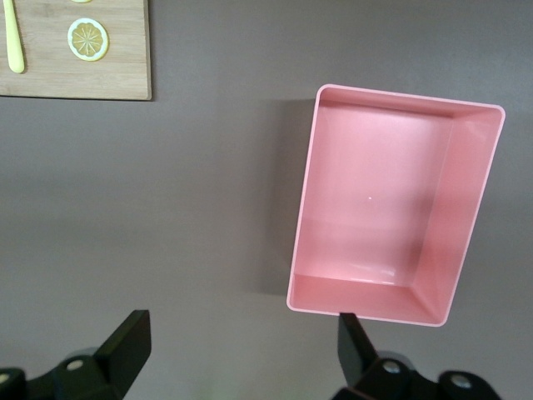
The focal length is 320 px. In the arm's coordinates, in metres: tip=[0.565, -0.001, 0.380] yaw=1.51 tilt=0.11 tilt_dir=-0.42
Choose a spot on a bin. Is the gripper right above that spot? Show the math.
Bin: pixel (391, 224)
Spot straight below the gripper: (268, 187)
Error right in the image ≈ 0.211 m
Error up in the image ≈ -0.066 m
Image right, in the arm's axes = (cos(yaw), sin(yaw)) = (cos(1.51), sin(1.51)) = (0.061, 0.998)
Image up, in the arm's axes = (-sin(yaw), cos(yaw)) = (-0.998, 0.061)
Move = error right × image right + error up × image up = 0.211 × (0.061, 0.998) + (-0.066) × (-0.998, 0.061) = (0.079, 0.207) m
New position = tip + move = (0.565, -0.001) + (0.079, 0.207) = (0.644, 0.206) m
Distance to move = √(0.079² + 0.207²) = 0.222 m
Lined up (within 0.02 m)? 0.222 ≥ 0.02, so no
